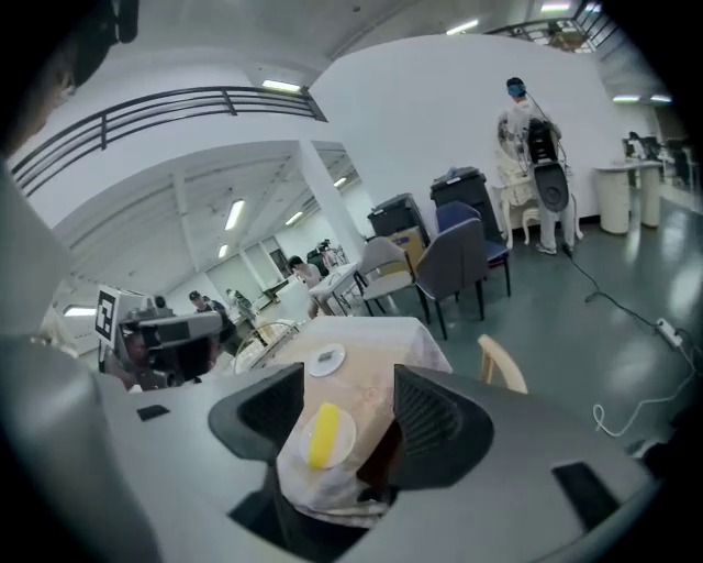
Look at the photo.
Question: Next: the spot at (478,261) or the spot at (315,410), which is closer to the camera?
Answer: spot at (315,410)

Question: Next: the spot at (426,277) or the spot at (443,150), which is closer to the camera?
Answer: spot at (426,277)

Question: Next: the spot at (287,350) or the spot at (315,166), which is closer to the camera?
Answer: spot at (287,350)

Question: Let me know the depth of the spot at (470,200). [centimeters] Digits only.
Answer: 127.8

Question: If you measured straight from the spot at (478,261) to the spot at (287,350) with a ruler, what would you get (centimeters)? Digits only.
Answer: 111.8

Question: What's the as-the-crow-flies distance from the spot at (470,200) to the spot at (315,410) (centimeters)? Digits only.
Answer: 193.5

